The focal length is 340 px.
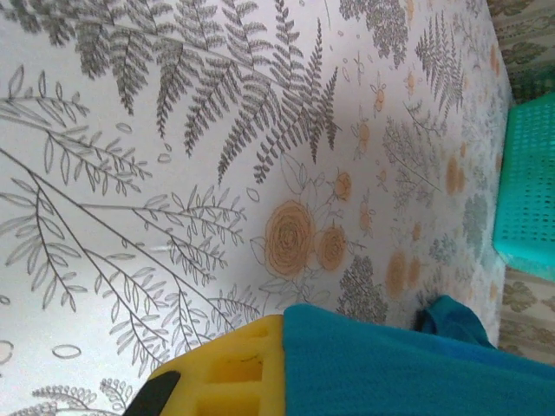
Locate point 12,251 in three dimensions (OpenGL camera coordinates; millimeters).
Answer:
(-72, -12, -90)

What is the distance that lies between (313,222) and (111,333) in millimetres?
115

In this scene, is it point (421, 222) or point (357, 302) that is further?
point (421, 222)

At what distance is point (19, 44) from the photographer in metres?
0.089

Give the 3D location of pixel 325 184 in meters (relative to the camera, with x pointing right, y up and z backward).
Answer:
(0.026, 0.014, -0.199)

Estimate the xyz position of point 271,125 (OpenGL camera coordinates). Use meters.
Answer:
(-0.004, 0.040, -0.162)

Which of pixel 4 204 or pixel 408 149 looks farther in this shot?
pixel 408 149

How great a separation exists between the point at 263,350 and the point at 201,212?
75 millimetres

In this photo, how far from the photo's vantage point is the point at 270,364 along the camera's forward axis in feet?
0.217

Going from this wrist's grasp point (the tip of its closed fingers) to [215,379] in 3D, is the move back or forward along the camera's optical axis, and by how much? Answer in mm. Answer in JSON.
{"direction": "back", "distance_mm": 27}

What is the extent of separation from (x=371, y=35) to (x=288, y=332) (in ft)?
0.718

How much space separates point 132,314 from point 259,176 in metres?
0.078

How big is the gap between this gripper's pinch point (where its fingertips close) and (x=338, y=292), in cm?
13.0

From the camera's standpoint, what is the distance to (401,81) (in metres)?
0.269

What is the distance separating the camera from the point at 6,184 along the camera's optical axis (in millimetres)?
88

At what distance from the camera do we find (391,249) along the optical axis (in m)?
0.274

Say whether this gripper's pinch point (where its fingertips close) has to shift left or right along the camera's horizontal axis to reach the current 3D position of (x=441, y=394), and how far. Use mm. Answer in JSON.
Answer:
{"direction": "right", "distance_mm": 24}

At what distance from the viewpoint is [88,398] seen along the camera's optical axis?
0.351 ft

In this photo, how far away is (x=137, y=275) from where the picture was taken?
0.117m

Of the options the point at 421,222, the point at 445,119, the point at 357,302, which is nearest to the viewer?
the point at 357,302

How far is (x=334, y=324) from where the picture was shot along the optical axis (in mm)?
82

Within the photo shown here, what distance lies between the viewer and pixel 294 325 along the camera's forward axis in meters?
0.082

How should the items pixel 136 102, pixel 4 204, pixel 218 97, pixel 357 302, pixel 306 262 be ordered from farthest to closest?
1. pixel 357 302
2. pixel 306 262
3. pixel 218 97
4. pixel 136 102
5. pixel 4 204

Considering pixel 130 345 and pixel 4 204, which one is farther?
pixel 130 345

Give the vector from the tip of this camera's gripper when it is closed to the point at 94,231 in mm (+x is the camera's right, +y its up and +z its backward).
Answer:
(-60, 27, -12)

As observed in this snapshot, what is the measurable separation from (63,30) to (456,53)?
401 millimetres

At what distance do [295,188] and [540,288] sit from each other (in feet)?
2.659
